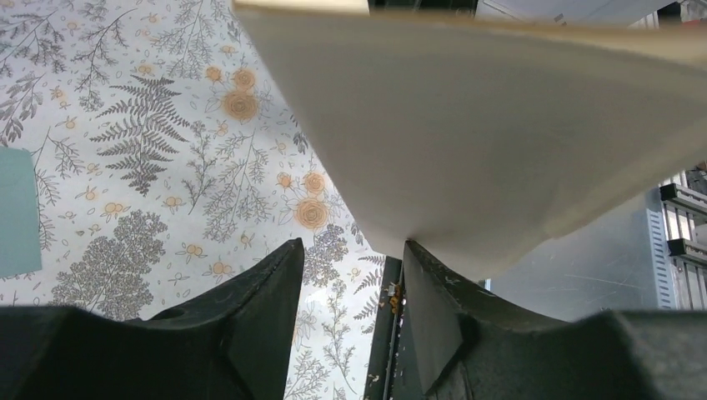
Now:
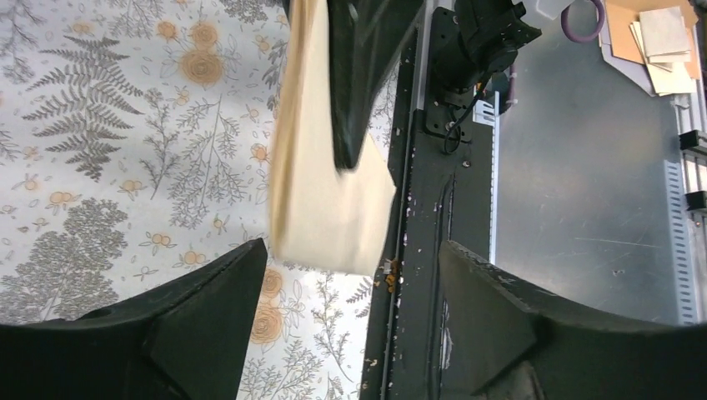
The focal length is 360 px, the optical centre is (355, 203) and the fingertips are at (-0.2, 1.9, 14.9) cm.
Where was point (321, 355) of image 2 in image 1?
[328, 366]
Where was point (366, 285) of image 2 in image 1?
[372, 304]
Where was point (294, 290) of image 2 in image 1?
[308, 304]
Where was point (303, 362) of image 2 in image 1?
[312, 371]
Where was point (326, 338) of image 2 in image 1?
[334, 350]
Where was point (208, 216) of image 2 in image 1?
[236, 232]
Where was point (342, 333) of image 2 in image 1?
[348, 347]
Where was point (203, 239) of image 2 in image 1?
[230, 252]
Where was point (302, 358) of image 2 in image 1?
[311, 367]
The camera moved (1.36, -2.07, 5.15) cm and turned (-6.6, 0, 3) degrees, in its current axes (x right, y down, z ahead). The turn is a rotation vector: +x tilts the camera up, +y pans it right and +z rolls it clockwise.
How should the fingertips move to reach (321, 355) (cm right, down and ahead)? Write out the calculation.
Match in image 1: (328, 366)
Lens distortion: small
With the camera's turn undone = (328, 366) rotated by (6.6, 0, -3) degrees = (336, 319)
Parallax in y = 319 − 355 = -36 px
Pixels from centre = 319 − 203 = 116 px
Depth = (focal length × move down − pixels from centre × move ahead) / parallax = (360 × (-2.07) − 116 × 5.15) / (-36) = (-745.2 − 597.4) / (-36) = -1342.6 / (-36) = 37.3 cm
Right of the camera = (x − centre x) × depth / focal length = (321 − 355) × 37.3 / 360 = -3.5 cm
Down from the camera = (y − centre y) × depth / focal length = (355 − 203) × 37.3 / 360 = 15.7 cm
Offset = (right, down, depth) − fingertips = (-3.5, 15.7, 37.3) − (-0.2, 1.9, 14.9) = (-3.3, 13.8, 22.4) cm
Would the fingertips close on that exact spot? no
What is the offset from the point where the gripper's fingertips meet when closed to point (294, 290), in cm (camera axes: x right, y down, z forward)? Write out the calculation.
Match in image 1: (308, 304)
Lens distortion: small
With the camera's turn undone = (308, 304) rotated by (6.6, 0, -3) degrees = (313, 263)
Parallax in y = 263 − 290 = -27 px
Pixels from centre = 263 − 203 = 60 px
Depth = (focal length × move down − pixels from centre × move ahead) / parallax = (360 × (-2.07) − 60 × 5.15) / (-27) = (-745.2 − 309) / (-27) = -1054.2 / (-27) = 39.0 cm
Right of the camera = (x − centre x) × depth / focal length = (294 − 355) × 39.0 / 360 = -6.6 cm
Down from the camera = (y − centre y) × depth / focal length = (290 − 203) × 39.0 / 360 = 9.4 cm
Offset = (right, down, depth) − fingertips = (-6.6, 9.4, 39.0) − (-0.2, 1.9, 14.9) = (-6.4, 7.5, 24.1) cm
Would the fingertips close on that exact spot? no
